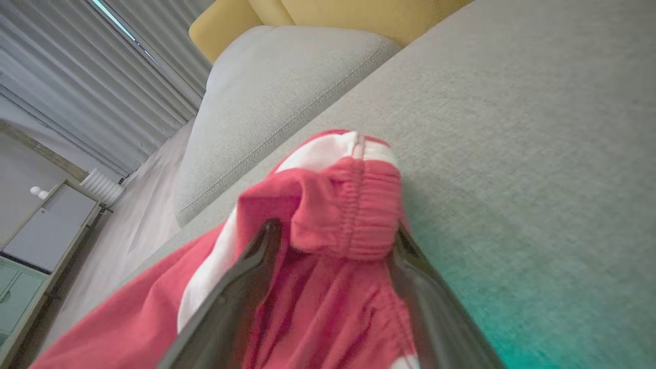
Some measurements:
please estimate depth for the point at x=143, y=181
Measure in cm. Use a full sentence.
In camera coordinates, the point at x=143, y=181 has a depth of 256.2 cm.
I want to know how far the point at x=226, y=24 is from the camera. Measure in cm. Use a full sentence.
The range from the camera to the point at x=226, y=24 is 210.6 cm.
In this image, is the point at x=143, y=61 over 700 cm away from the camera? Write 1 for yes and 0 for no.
0
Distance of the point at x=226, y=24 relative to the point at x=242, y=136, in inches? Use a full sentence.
The vector from the point at x=242, y=136 to the point at x=226, y=24 has a length of 89.3 in.
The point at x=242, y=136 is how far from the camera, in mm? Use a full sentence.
The depth of the point at x=242, y=136 is 472 mm.
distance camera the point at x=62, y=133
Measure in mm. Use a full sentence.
Along the camera's viewing axis, the point at x=62, y=133 is 2833 mm out.
